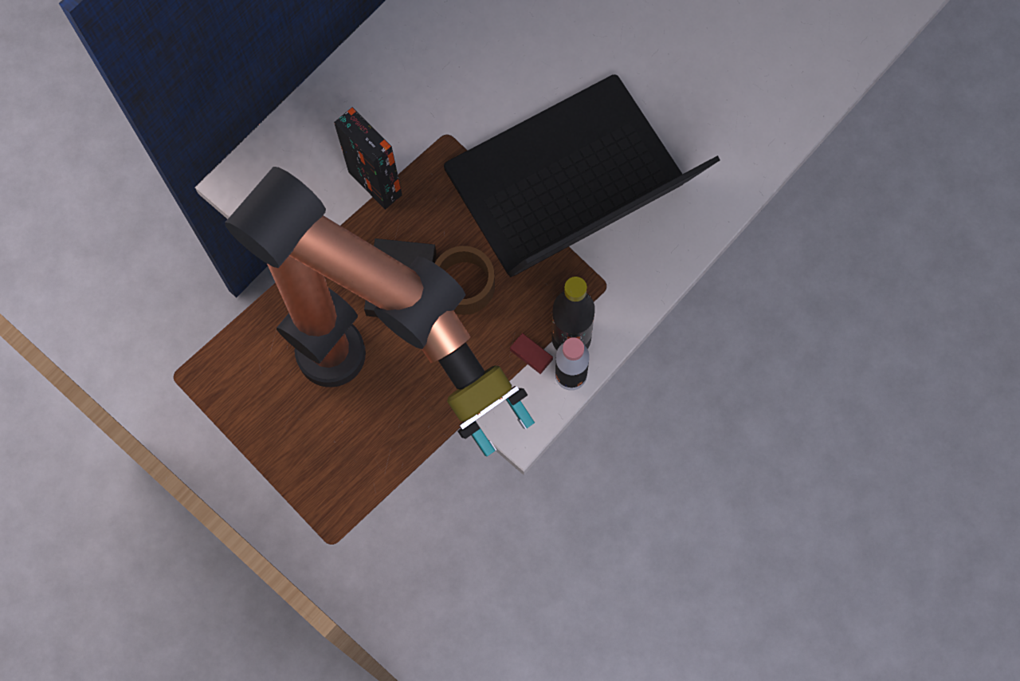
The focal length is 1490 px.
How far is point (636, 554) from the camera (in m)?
2.801
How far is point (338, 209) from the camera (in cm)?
231.3
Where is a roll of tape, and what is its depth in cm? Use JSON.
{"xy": [477, 260], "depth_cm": 225.6}
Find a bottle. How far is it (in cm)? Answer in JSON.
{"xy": [573, 314], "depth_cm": 207.7}
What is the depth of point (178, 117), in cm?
229.6
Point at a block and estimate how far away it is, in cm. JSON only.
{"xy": [531, 353], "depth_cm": 221.9}
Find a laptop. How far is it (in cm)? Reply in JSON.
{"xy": [565, 175], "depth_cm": 231.1}
